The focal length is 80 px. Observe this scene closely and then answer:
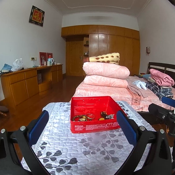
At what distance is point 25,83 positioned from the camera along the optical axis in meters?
1.27

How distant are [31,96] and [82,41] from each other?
3.42 metres

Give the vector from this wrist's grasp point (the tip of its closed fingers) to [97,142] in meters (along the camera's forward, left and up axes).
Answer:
(0.131, -0.048, -0.169)

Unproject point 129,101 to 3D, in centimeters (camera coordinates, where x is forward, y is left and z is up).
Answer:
(87.9, -50.1, -16.0)

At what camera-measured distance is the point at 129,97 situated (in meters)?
0.88

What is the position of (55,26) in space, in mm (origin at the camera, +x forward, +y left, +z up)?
(2631, 1300, 2599)

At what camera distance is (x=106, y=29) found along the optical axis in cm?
288.2

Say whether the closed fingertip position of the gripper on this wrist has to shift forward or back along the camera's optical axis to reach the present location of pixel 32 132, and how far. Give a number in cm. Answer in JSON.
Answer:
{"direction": "back", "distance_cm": 7.1}

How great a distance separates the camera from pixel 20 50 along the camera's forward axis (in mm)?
1360

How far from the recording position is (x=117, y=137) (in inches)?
11.12

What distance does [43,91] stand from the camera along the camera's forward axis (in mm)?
1879

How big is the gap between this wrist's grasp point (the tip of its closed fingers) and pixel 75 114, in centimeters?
32.2

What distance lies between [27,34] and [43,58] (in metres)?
1.06

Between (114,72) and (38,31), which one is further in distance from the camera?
(38,31)

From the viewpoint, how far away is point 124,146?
22.7cm

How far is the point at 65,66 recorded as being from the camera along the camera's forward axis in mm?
4153

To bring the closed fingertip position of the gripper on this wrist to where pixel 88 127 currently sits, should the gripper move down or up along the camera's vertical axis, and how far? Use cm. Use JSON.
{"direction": "down", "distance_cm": 12.0}

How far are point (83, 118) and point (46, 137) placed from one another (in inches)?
7.77

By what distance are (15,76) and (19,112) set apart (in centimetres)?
62.6

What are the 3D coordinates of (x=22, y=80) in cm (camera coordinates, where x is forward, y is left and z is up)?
(120.5, 121.8, 14.7)

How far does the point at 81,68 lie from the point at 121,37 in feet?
8.04

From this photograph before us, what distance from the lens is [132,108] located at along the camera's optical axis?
49.5 cm

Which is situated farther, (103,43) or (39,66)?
(103,43)

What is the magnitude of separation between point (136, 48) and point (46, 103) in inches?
151.99

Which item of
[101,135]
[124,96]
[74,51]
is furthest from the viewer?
[74,51]

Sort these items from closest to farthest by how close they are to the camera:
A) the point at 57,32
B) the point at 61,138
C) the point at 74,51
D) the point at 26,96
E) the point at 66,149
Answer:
the point at 66,149, the point at 61,138, the point at 26,96, the point at 57,32, the point at 74,51
